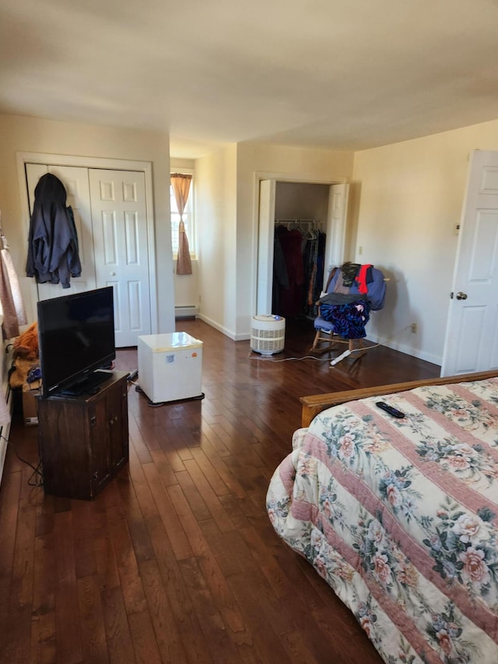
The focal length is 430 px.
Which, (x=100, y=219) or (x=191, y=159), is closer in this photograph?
(x=100, y=219)

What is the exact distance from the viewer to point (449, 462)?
4.65 feet

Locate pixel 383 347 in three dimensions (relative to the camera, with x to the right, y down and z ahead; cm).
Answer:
(165, 19, 531)

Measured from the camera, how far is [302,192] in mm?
6545

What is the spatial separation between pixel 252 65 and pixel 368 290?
2897 mm

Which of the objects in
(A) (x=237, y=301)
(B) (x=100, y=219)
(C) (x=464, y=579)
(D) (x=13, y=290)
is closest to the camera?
(C) (x=464, y=579)

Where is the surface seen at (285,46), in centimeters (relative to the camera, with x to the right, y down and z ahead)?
(19, -150, 227)

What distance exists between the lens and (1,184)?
4.13 m

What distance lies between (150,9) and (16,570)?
2.48 m

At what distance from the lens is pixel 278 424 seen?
3214 mm

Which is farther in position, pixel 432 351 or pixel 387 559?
pixel 432 351

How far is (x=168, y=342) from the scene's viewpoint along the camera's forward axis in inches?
136

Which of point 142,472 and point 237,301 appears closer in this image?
point 142,472

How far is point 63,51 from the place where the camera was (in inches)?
94.6

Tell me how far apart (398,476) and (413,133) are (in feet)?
13.4

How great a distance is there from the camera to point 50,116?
4018 millimetres

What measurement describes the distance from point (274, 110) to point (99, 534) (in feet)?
10.7

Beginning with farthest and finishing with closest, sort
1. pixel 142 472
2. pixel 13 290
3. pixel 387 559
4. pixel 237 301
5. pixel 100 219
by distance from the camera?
pixel 237 301 > pixel 100 219 > pixel 13 290 > pixel 142 472 > pixel 387 559

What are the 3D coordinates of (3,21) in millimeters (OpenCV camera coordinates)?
(-1172, -1480, 2061)

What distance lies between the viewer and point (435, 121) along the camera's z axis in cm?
390

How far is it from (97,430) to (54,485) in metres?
0.38

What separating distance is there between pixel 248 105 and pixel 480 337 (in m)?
2.69

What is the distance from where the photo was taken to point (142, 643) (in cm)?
151
